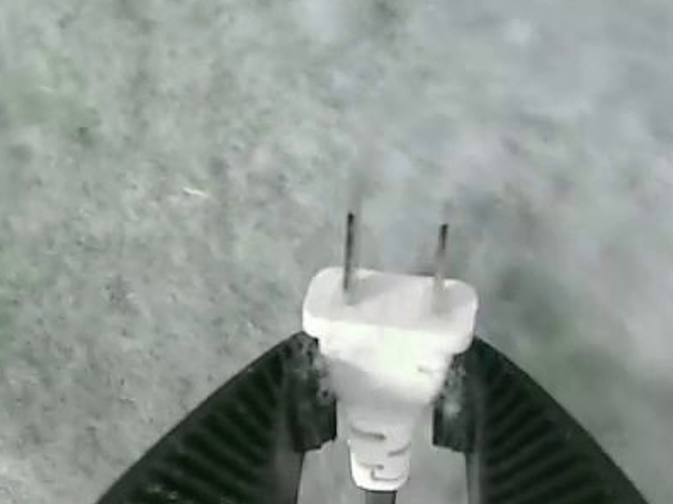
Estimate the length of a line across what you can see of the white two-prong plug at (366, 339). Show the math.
Actual size ~ 2.5 cm
Opposite edges: (302, 309), (444, 376)
Apparent size = sqrt((444 - 302)**2 + (376 - 309)**2) = 157 px
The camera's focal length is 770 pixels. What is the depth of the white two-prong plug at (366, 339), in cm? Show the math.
Distance from the camera = focal length * actual size / apparent size = 770 * 2.5 / 157 = 12.3 cm
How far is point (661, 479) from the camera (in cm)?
15.0
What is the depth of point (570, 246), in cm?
13.4
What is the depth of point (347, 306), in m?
0.124
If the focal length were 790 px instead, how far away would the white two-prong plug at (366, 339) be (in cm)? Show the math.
Distance from the camera = focal length * actual size / apparent size = 790 * 2.5 / 157 = 12.6 cm
